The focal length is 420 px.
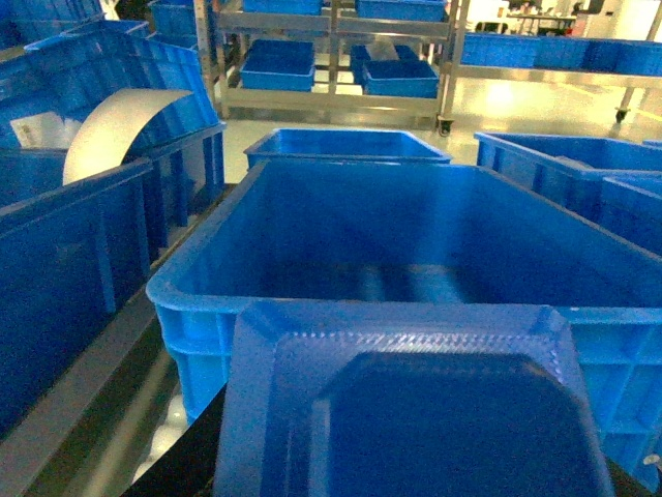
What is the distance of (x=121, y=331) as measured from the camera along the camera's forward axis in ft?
1.392

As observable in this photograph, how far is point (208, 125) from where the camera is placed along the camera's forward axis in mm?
881

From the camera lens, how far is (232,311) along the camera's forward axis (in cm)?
19.6

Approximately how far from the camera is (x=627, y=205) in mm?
522

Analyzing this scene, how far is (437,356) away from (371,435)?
0.017 metres

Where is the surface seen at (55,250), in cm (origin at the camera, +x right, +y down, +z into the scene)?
(-25.6, -0.8, 36.8)

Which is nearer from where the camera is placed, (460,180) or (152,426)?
(152,426)

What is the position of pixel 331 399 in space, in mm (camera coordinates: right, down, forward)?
(-2, 21, 64)

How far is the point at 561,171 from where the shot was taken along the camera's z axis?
2.096 ft

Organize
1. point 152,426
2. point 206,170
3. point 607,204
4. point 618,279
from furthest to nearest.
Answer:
point 206,170, point 607,204, point 152,426, point 618,279

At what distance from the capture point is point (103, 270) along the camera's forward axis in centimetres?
45.3

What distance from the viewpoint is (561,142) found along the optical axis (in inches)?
40.67

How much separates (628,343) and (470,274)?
15.46 inches

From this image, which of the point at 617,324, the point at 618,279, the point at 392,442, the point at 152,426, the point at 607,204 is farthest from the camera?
the point at 607,204

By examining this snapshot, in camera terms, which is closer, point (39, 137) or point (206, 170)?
point (39, 137)

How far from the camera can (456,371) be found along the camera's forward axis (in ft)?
0.227

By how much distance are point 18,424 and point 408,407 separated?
402 mm

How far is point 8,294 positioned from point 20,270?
20 mm

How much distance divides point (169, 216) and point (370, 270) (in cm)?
34.9

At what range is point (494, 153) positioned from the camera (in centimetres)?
90.6

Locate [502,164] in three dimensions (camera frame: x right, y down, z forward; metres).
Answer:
(0.339, -0.202, 0.884)

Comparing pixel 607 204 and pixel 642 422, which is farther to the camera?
pixel 607 204

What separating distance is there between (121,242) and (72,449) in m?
0.254
